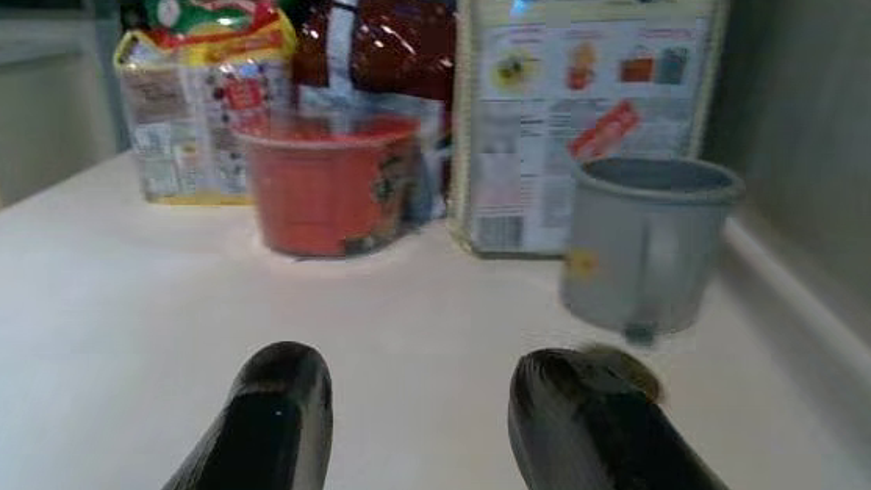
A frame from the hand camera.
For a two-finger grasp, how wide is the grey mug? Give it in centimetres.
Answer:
7.5
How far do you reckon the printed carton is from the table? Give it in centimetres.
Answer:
33.5
